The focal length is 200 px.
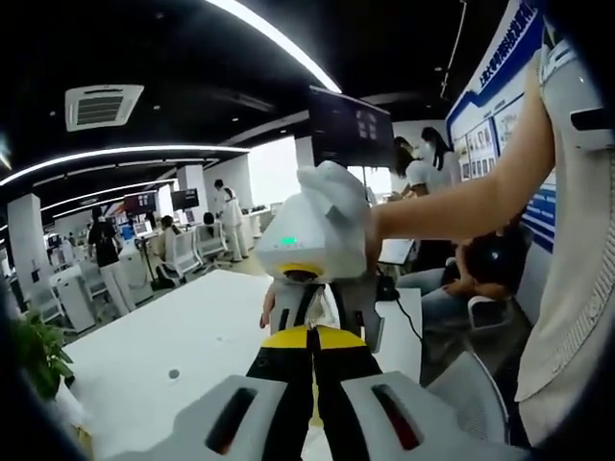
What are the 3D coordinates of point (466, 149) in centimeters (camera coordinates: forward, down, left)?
(246.0, -135.4, -257.6)

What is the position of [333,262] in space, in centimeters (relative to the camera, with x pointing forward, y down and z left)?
(12.5, 2.0, -1.4)

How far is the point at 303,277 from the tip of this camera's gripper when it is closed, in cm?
2.2

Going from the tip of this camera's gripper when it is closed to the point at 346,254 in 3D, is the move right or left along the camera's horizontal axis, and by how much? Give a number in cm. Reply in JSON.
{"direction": "right", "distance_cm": 2.4}

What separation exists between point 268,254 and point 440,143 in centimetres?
200.0

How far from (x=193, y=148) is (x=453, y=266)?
5.103m

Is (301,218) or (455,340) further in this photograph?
(455,340)

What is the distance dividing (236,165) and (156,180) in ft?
11.045

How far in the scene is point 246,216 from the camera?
14.508 feet

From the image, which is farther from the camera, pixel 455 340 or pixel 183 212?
pixel 183 212

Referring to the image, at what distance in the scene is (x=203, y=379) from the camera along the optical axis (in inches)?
14.81

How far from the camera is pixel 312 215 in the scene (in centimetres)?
12.7

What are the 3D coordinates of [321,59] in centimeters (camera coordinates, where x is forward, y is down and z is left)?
(202.7, -232.3, -13.0)

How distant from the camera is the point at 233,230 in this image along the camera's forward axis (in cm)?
353.2

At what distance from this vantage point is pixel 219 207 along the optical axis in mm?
3465

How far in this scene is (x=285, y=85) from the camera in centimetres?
276.3

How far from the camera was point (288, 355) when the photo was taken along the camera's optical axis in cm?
7.7

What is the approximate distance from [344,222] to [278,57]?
9.617ft

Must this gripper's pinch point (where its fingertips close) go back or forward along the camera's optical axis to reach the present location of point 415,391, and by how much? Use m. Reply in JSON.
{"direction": "back", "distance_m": 0.079}

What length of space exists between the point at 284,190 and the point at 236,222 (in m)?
2.263

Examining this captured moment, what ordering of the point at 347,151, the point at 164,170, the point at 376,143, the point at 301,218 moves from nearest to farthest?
1. the point at 301,218
2. the point at 347,151
3. the point at 376,143
4. the point at 164,170

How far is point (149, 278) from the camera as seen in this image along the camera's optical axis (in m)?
2.634

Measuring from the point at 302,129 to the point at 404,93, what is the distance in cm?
296.4

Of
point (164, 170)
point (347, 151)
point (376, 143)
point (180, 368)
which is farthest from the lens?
point (164, 170)

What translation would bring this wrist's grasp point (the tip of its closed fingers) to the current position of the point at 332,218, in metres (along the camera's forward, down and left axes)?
(0.002, -0.058, -0.015)

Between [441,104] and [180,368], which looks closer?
[180,368]

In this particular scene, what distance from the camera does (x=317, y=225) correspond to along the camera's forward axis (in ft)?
0.404
